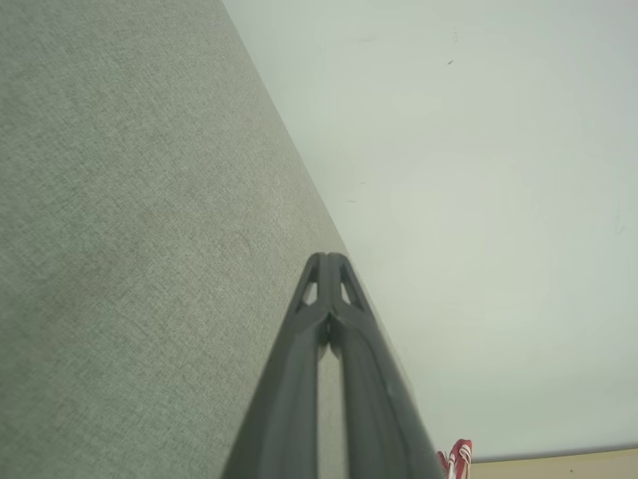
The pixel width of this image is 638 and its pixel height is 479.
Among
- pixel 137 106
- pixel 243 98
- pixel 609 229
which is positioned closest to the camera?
pixel 137 106

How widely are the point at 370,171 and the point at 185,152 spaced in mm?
460

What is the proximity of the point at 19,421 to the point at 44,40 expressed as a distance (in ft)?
0.57

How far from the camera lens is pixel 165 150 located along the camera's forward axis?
0.21 meters

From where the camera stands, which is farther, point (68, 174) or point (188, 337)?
point (188, 337)

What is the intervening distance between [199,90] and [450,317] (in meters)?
0.78

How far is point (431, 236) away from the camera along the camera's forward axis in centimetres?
70.5

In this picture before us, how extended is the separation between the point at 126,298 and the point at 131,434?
0.208 ft

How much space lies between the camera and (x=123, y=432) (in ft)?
0.45

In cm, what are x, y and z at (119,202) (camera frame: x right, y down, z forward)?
(-10.4, -1.9, 16.6)

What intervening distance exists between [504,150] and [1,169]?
67.7 centimetres

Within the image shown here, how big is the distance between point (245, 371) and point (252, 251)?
0.310 feet

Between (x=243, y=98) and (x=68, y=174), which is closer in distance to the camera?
(x=68, y=174)

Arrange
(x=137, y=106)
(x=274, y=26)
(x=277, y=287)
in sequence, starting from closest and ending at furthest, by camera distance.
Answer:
(x=137, y=106), (x=277, y=287), (x=274, y=26)

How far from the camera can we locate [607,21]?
46.9 cm

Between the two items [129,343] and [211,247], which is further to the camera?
[211,247]

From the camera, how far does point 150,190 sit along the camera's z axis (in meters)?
0.19

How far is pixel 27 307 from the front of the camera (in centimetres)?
12.0

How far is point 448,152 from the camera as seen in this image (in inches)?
23.81

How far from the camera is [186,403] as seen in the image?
0.17 meters

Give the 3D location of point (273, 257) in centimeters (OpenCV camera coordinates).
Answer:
(-4.1, 1.6, 29.2)

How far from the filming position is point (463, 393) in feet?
3.28

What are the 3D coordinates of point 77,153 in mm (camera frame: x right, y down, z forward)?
(-117, -42, 153)
